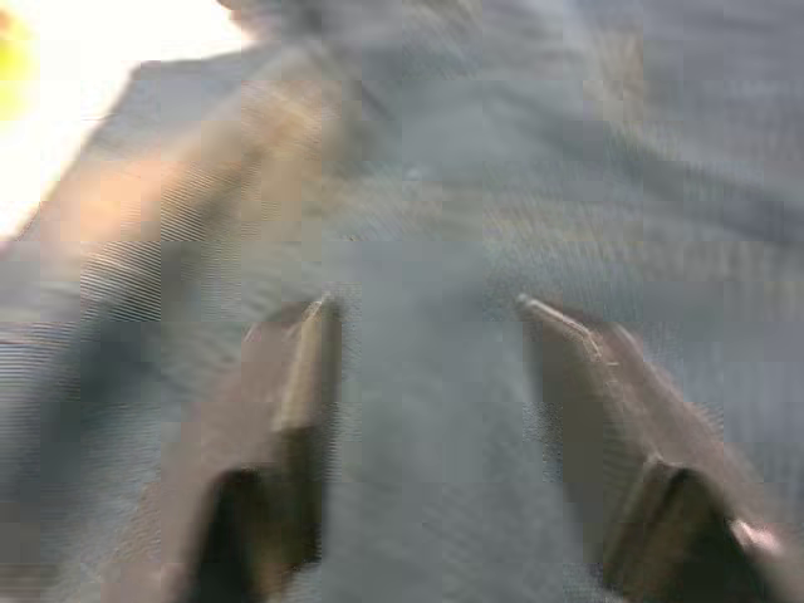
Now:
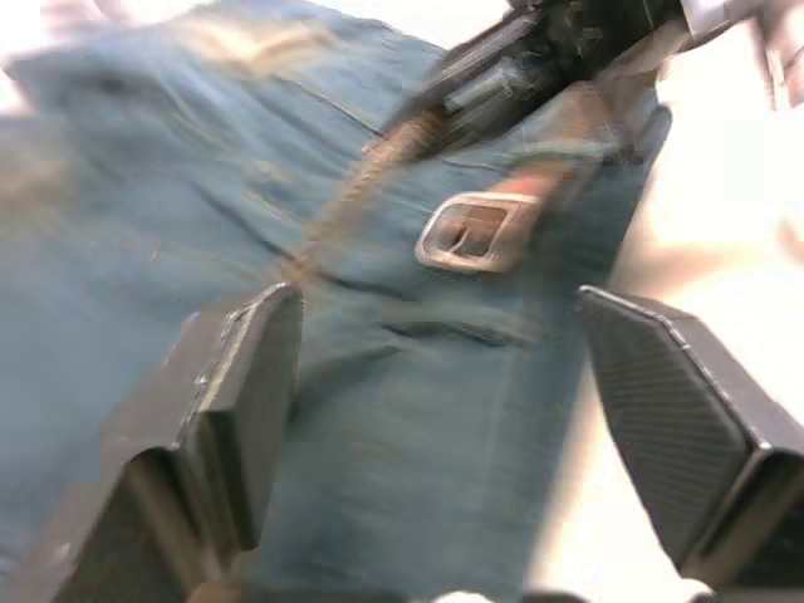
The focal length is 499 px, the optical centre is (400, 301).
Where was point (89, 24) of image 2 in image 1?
out of view
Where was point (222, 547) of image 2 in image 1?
on the gripper
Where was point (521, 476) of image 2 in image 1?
out of view
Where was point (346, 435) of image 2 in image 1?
out of view
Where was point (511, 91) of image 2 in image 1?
out of view
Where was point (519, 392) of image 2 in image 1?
out of view
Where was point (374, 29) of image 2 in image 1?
out of view
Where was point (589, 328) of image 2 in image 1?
on the gripper
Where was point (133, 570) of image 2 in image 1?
on the gripper
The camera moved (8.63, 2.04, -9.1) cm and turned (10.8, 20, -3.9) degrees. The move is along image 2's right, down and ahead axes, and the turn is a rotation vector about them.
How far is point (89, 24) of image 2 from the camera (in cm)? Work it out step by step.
Match in image 1: out of view, so can't triangulate
Estimated depth ~ 44.9 cm
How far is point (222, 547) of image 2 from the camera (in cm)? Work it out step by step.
Match in image 1: it moves with the camera, so can't triangulate
Estimated depth ~ 7.0 cm
